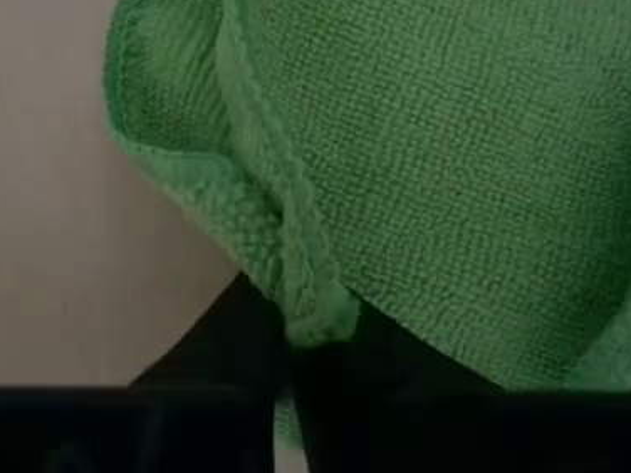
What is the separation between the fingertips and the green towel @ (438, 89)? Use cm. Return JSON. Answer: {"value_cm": 5}
